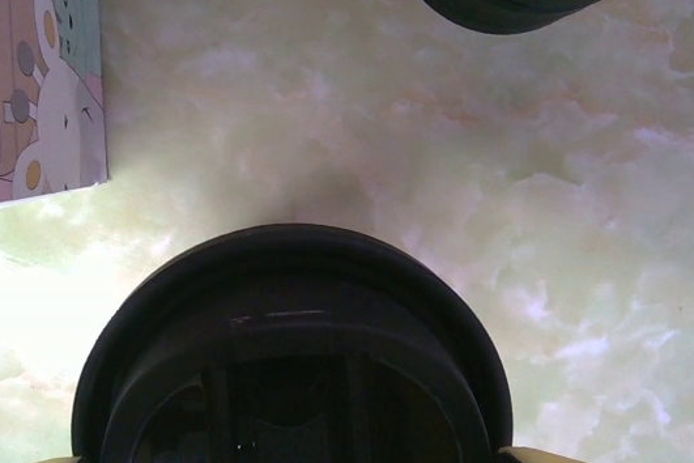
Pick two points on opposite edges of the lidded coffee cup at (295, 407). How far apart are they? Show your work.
Actual size: about 9.0 cm
Endpoints: (75, 407), (510, 407)
Size in the image = 510 - 75 = 435 px
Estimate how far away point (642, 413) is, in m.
0.226
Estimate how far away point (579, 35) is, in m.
0.189
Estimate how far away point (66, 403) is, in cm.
21.8
